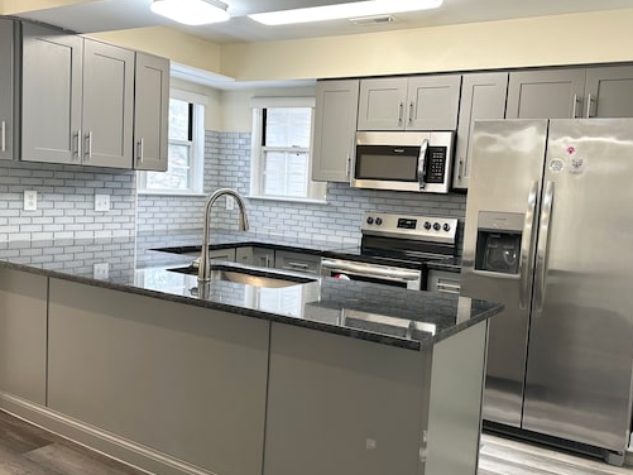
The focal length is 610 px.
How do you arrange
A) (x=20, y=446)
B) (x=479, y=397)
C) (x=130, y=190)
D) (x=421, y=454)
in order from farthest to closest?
(x=130, y=190), (x=20, y=446), (x=479, y=397), (x=421, y=454)

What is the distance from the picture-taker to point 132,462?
2940 millimetres

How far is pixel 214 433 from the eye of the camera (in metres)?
2.64

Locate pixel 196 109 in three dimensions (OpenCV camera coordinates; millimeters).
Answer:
(-1126, -1203, 5781)

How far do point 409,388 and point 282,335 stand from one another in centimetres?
56

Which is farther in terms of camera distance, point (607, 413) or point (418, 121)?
point (418, 121)

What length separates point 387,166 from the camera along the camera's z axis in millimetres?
4599

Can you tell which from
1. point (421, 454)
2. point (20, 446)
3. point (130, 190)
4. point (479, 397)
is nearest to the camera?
point (421, 454)

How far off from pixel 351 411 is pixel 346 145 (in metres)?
2.94

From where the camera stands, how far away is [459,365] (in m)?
2.34

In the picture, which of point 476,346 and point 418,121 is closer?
point 476,346

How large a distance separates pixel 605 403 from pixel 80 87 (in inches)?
140

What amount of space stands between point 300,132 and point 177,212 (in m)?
1.34

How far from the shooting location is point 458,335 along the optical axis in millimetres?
2299

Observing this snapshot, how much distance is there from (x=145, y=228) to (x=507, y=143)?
124 inches

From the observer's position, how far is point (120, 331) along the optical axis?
295 cm

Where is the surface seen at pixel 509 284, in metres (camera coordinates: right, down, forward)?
(1.13, 0.28, 3.56)

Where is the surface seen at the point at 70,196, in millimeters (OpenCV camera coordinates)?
(-1632, -271, 4086)

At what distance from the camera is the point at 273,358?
2448 millimetres

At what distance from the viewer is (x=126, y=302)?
291 centimetres

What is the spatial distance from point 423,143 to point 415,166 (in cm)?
18

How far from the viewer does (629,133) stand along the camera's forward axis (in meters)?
3.21

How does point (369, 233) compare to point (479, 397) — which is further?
point (369, 233)
